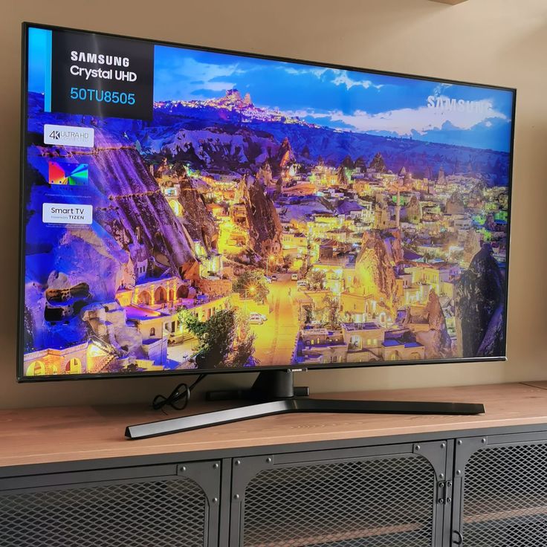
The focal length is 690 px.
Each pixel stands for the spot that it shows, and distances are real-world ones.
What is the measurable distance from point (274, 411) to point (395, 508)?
466mm

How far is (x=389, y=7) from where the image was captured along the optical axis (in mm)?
2562

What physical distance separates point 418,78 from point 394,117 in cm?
17

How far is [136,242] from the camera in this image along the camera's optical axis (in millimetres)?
1925

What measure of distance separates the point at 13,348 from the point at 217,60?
105 centimetres

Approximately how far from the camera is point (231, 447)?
181 cm

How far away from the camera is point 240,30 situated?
233 cm

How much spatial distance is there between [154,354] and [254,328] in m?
0.32

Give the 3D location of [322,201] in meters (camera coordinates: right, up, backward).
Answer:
(0.15, 0.23, -2.18)

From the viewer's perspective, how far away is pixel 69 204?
1834 millimetres

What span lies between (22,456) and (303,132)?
1222 millimetres

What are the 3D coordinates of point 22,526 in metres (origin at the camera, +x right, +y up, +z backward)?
(-0.60, -0.61, -1.66)

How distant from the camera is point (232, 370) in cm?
208

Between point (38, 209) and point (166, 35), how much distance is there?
79 centimetres

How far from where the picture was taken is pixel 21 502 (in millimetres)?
1723

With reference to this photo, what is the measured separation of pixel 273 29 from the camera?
7.81ft

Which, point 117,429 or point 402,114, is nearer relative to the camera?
point 117,429

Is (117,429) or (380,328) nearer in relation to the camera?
(117,429)

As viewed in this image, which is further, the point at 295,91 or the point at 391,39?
the point at 391,39

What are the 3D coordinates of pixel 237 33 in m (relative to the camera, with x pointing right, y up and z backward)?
(-0.12, 0.81, -2.33)

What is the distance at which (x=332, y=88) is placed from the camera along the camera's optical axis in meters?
2.18
